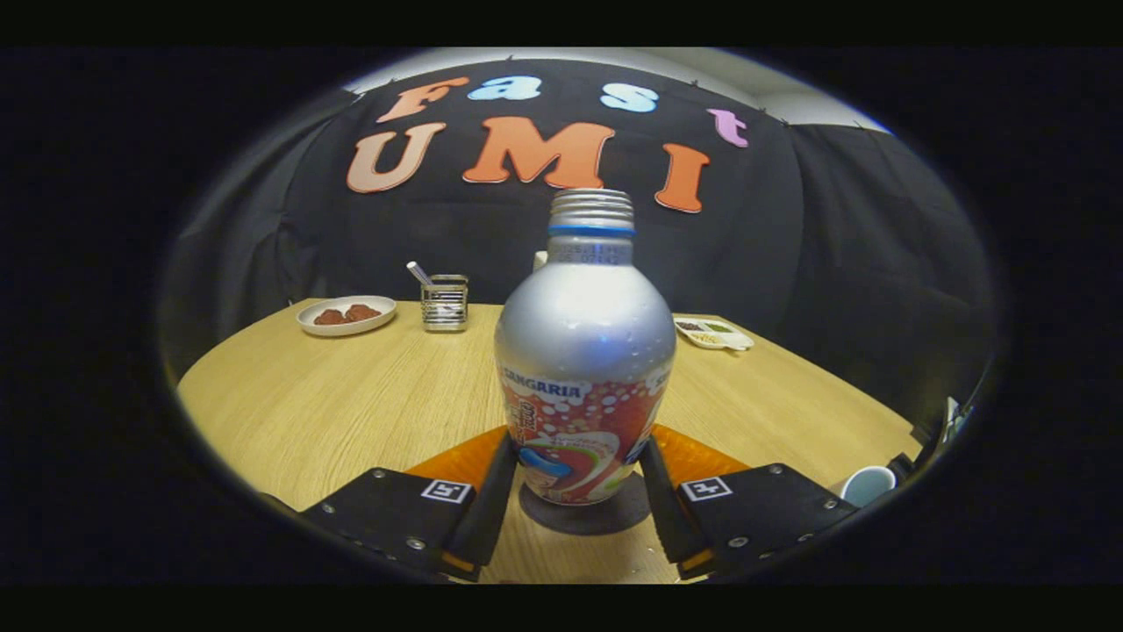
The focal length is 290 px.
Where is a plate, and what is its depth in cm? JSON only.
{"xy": [340, 304], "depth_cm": 45.8}
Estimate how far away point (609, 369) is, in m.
0.08
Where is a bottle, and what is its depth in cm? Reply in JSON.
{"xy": [586, 339], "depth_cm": 8.1}
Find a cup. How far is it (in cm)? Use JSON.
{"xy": [442, 295], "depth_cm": 41.6}
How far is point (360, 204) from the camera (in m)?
0.59
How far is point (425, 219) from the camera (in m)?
0.64
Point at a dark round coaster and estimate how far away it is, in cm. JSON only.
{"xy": [602, 519], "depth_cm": 14.5}
